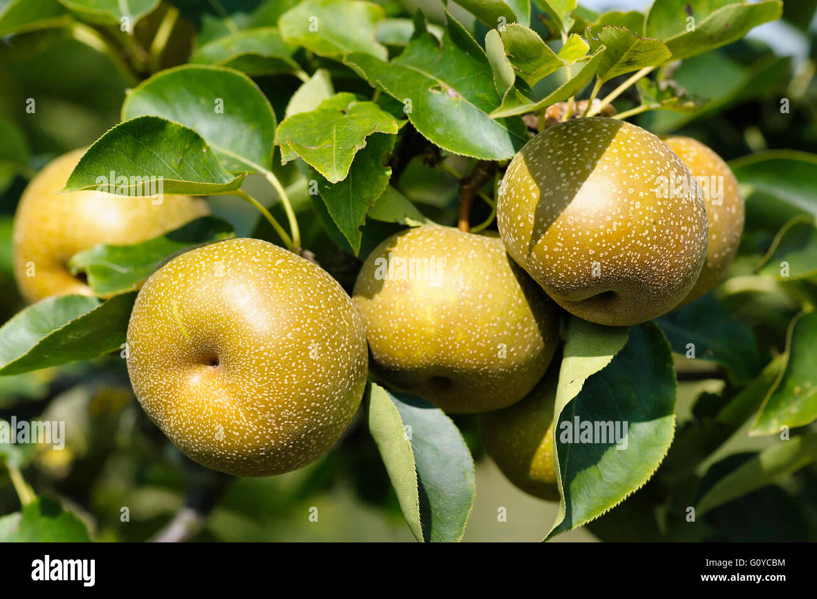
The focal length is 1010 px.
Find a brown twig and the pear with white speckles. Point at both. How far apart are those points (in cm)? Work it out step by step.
Brown twig: pixel (472, 190), depth ≈ 36.8 cm
Pear with white speckles: pixel (247, 356), depth ≈ 31.2 cm
Offset across the image ≈ 9.3 cm
Depth offset = 36.8 - 31.2 = 5.6 cm
Straight-line distance = √(offset across the image² + depth offset²) = √(9.3² + 5.6²) = 10.9 cm
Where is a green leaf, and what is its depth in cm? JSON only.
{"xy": [614, 406], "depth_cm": 35.8}
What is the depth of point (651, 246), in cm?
30.7
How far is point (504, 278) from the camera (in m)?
0.338
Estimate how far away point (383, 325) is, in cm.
34.0
